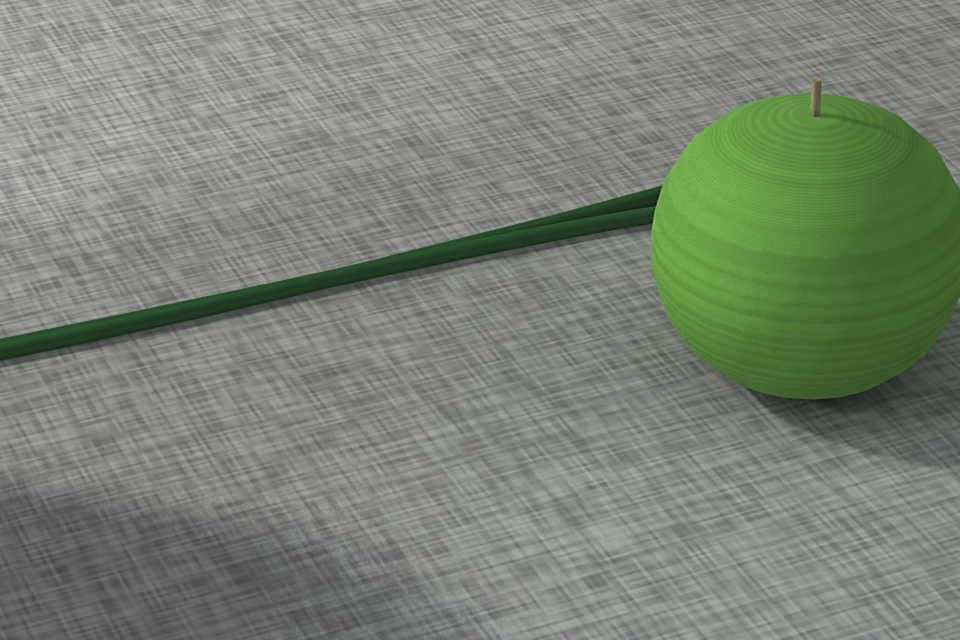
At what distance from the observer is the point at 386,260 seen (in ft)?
2.829

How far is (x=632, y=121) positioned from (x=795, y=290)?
0.196m

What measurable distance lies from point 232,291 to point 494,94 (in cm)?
15.0

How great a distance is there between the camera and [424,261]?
86.5cm

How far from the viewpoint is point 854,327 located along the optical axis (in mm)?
764

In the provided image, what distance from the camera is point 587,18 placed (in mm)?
1010

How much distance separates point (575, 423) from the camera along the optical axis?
79.6 cm

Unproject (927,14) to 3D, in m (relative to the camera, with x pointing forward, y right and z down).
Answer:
(1.009, 0.148, -0.101)

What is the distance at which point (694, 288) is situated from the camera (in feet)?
2.542

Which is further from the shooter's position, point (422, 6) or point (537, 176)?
point (422, 6)

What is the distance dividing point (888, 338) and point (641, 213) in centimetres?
13.3

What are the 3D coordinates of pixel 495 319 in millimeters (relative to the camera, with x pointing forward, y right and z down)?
(843, 4, 0)

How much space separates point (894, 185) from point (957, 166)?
0.157 meters

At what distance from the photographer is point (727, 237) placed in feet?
2.510

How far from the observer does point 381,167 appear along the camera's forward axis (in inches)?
36.27

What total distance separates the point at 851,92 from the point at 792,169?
203 mm

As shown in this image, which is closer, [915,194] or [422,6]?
[915,194]

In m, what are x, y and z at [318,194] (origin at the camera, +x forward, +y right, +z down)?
(0.907, -0.048, -0.037)

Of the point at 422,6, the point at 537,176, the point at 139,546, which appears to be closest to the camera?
the point at 139,546

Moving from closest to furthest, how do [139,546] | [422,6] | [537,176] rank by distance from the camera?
[139,546] < [537,176] < [422,6]

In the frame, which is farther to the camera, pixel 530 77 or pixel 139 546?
pixel 530 77

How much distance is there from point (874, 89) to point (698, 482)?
232 millimetres

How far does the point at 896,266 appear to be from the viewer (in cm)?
76.2
